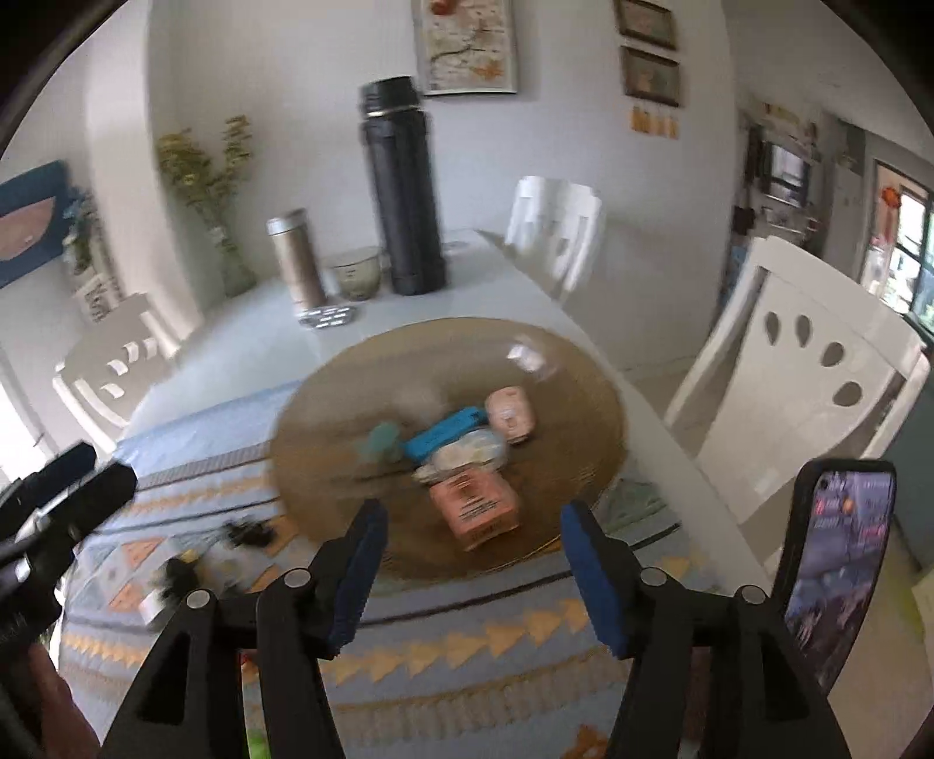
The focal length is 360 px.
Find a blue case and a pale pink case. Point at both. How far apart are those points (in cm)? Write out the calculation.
Blue case: pixel (445, 433), depth ≈ 31.7 cm
Pale pink case: pixel (509, 414), depth ≈ 32.0 cm
Gap across the image ≈ 5.9 cm
Depth gap = 32.0 - 31.7 = 0.3 cm
Straight-line distance = sqrt(gap across the image^2 + depth gap^2) = sqrt(5.9^2 + 0.3^2) = 5.9 cm
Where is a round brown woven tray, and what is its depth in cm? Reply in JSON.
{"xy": [361, 374], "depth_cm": 33.4}
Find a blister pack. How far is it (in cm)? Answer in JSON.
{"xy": [330, 316], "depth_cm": 56.7}
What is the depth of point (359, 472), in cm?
29.6
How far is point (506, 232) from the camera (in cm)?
98.1
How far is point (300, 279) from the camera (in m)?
0.55
